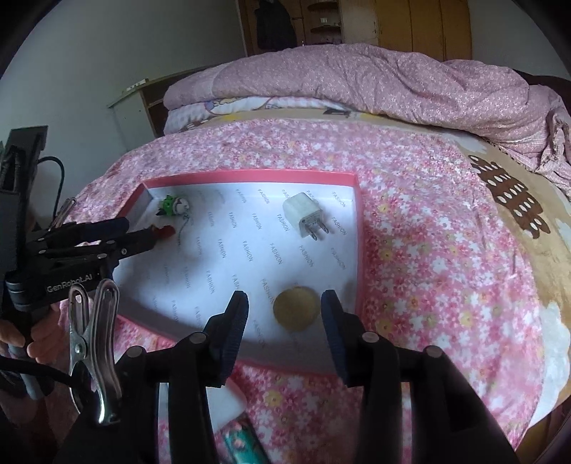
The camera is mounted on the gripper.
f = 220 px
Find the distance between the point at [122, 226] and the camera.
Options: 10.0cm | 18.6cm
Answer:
18.6cm
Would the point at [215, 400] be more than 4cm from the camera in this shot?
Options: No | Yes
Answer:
Yes
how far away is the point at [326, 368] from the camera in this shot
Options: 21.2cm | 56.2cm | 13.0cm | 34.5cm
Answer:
13.0cm
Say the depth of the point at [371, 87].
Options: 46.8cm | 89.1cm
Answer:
46.8cm
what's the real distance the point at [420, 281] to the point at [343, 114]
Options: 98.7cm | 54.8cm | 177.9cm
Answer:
54.8cm
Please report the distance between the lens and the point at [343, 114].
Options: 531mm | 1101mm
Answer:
531mm
